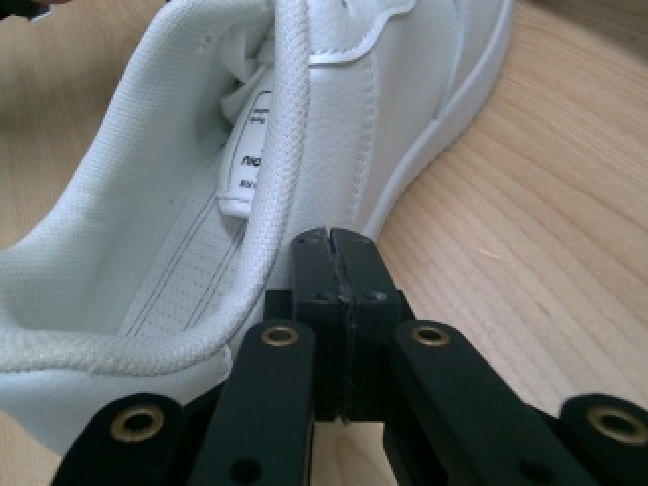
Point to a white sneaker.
column 169, row 203
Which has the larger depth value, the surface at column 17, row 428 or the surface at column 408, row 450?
the surface at column 17, row 428
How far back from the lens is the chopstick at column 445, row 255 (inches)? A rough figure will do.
No chopstick in view, so I can't say.
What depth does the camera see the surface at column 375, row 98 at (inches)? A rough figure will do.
5 inches
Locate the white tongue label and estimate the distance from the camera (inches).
column 246, row 160, 7 inches
